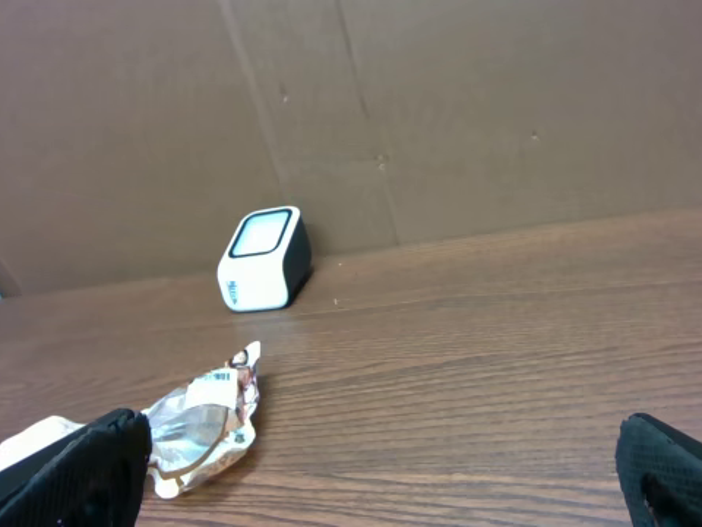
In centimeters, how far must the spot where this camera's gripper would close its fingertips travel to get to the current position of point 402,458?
25.4

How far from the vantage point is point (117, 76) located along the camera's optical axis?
2.201 ft

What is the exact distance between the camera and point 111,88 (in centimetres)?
68.2

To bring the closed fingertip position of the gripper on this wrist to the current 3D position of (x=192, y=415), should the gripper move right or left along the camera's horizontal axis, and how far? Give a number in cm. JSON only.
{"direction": "left", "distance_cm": 13.1}

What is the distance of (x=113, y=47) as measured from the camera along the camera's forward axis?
0.65m

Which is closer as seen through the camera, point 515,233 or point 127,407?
point 127,407

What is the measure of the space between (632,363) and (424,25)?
411 mm

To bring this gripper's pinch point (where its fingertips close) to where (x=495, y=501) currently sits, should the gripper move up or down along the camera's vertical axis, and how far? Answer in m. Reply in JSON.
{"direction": "down", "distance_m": 0.108}

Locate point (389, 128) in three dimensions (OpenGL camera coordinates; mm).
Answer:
(50, 170, -593)

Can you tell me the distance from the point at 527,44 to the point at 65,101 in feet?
2.10

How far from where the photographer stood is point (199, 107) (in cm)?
65.6

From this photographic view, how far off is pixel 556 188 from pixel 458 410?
1.127ft

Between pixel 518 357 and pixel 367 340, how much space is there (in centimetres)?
14.9

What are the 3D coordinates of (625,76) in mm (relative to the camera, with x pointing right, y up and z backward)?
(299, 204, -489)

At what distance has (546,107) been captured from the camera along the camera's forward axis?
0.53 m

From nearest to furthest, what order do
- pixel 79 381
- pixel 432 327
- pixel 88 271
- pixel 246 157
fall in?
pixel 432 327 → pixel 79 381 → pixel 246 157 → pixel 88 271

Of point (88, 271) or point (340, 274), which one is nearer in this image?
point (340, 274)

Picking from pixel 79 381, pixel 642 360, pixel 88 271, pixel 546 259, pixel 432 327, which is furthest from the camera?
pixel 88 271

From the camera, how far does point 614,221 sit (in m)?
0.55

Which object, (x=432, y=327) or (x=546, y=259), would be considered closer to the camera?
(x=432, y=327)

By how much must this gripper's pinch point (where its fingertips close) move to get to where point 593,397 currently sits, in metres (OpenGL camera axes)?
(0.164, -0.061, -0.229)

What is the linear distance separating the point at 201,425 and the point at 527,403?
0.24 metres

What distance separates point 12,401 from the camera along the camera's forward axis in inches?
22.05

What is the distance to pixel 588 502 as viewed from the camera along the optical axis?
0.26 meters

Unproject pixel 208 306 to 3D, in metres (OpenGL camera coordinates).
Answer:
(-0.189, -0.058, -0.653)

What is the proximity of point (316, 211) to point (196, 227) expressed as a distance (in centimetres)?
20.6

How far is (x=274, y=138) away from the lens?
646mm
